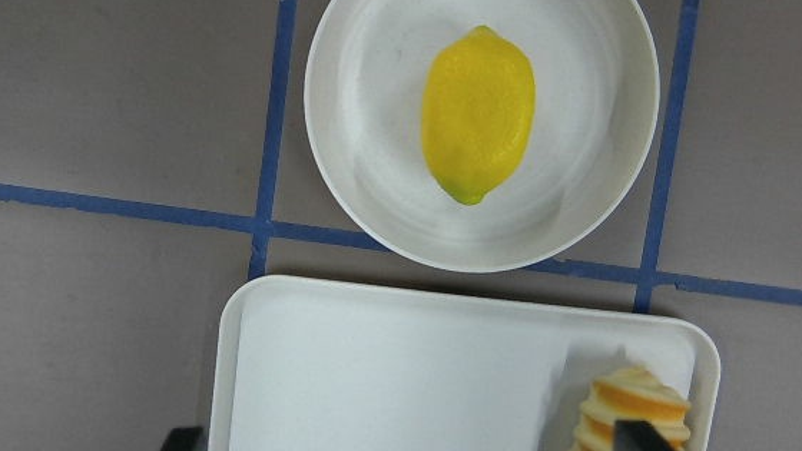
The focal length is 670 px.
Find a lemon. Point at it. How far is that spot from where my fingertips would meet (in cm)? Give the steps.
Where the fingertips would meet: at (405, 438), depth ≈ 16.0 cm
Lemon: at (479, 95), depth ≈ 33.6 cm
Ahead = object depth - fingertip depth = 33.6 - 16.0 = 17.6 cm
Right of the fingertips ≈ 5.0 cm
Down from the fingertips ≈ -11.0 cm
Straight-line distance = sqrt(ahead^2 + right^2 + down^2) = sqrt(17.6^2 + 5.0^2 + (-11.0)^2) = 21.3 cm
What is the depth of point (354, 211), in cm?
37.8
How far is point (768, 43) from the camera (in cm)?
39.2
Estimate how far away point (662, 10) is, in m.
0.390
